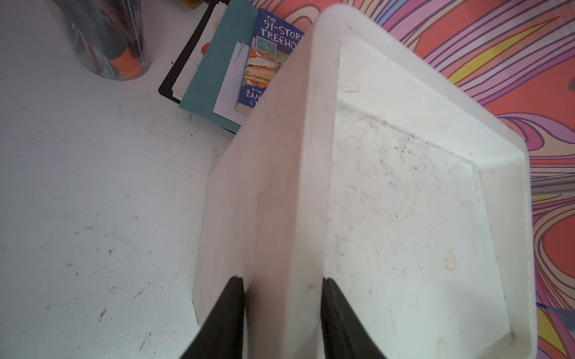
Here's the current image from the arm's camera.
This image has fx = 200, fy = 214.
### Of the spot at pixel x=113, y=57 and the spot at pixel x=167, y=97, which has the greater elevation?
spot at pixel x=113, y=57

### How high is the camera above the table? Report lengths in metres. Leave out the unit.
0.324

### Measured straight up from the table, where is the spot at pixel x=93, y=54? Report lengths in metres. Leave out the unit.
0.031

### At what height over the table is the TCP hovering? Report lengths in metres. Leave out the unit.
0.233

